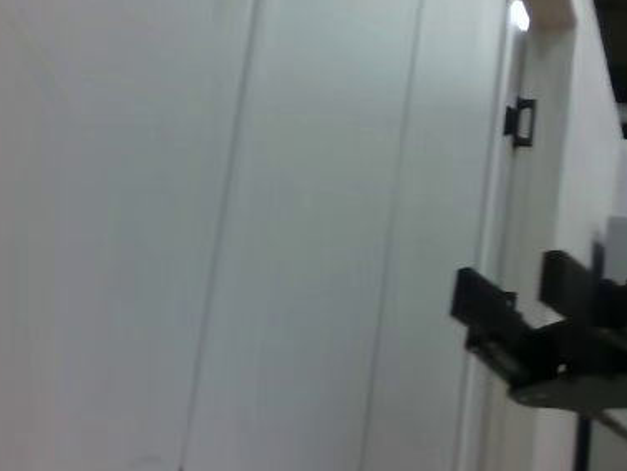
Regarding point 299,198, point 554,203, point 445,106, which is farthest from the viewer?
point 554,203

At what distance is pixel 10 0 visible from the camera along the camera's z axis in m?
0.392

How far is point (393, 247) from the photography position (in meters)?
0.837

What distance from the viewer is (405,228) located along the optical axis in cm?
86.0

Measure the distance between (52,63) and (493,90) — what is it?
742 millimetres

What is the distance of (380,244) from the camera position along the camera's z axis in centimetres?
80.7

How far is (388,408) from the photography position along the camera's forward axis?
2.827ft

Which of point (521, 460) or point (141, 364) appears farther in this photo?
point (521, 460)

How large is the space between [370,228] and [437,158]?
0.546 ft

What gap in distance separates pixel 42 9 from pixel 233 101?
0.548 ft

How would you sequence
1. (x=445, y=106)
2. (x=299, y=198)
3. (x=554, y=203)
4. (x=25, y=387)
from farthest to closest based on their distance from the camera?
(x=554, y=203) → (x=445, y=106) → (x=299, y=198) → (x=25, y=387)

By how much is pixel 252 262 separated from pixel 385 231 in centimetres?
23.5

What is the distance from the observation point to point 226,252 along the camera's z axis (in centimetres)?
57.0

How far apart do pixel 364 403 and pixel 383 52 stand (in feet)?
0.905

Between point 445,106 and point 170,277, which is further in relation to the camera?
point 445,106

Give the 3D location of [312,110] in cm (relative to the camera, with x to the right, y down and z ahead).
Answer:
(-0.1, -8.2, 65.9)

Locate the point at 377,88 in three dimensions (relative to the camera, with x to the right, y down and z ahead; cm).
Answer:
(4.9, -11.2, 76.6)

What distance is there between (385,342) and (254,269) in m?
0.259

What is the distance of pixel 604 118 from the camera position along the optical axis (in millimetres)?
1688

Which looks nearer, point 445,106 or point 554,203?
point 445,106

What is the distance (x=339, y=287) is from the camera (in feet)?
2.404

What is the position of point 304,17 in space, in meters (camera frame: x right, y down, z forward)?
(-0.006, -0.138, 0.634)

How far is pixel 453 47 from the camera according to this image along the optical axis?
93.8 cm
